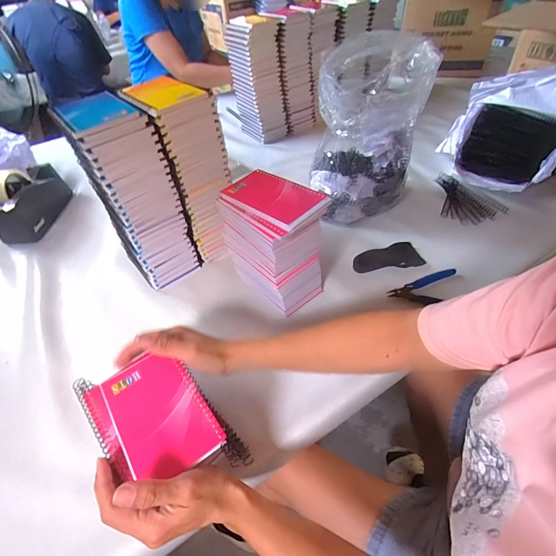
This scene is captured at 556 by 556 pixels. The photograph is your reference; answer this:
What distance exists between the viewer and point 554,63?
2.019 ft

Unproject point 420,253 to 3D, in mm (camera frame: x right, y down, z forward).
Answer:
(254, -44, 579)

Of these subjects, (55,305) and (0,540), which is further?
(55,305)

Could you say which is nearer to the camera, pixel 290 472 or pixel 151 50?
pixel 290 472

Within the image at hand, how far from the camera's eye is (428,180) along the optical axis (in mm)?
714

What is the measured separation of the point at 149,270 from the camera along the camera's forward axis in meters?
0.539

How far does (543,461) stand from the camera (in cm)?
21.3

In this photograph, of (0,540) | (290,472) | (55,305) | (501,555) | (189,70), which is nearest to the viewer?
(501,555)

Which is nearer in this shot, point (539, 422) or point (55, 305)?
point (539, 422)

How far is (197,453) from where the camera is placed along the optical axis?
29.1 centimetres

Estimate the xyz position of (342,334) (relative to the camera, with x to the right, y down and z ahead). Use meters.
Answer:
(0.074, 0.064, 0.370)

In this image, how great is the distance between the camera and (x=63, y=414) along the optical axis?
42.0 cm

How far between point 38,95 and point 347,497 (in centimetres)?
197.4

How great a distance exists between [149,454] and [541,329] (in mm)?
333

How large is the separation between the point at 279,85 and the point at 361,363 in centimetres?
78.6

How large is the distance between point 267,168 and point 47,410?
0.717 m

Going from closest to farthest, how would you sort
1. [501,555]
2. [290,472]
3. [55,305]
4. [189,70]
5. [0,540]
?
[501,555]
[0,540]
[290,472]
[55,305]
[189,70]

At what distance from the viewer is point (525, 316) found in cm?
23.9

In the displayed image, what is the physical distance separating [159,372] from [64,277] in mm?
391

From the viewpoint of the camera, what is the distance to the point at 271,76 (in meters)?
0.828

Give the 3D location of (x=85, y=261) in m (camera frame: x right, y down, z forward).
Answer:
(-0.376, -0.032, 0.630)

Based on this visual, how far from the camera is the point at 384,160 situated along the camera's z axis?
579mm

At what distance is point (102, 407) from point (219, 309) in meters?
0.231
